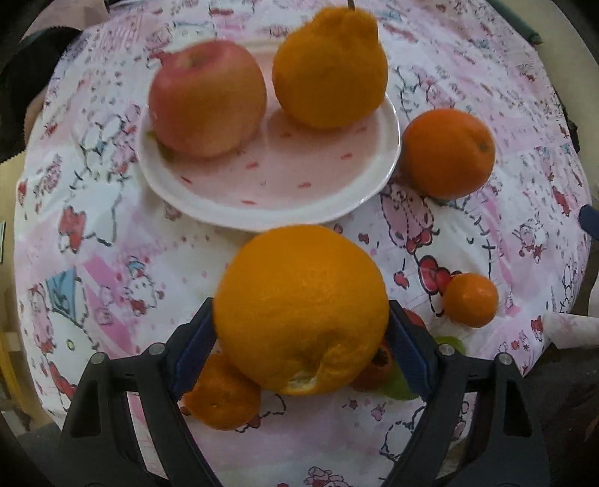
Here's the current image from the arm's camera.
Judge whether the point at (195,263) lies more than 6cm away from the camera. yes
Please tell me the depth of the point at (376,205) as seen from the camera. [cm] About 15.9cm from the camera.
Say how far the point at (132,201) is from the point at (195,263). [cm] About 6.7cm.
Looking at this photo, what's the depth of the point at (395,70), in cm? 20.1cm, roughly.
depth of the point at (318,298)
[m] It's roughly 0.076m from the lens.
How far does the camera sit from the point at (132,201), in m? Somewhere near 0.128m.
